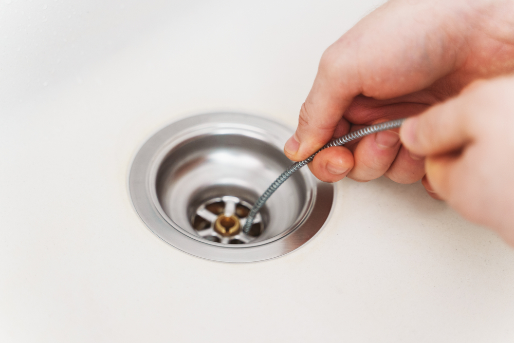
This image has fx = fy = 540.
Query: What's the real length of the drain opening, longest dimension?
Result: Around 4.3 cm long.
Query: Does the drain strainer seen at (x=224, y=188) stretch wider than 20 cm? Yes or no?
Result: No.
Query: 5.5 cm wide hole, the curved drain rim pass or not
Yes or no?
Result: No.
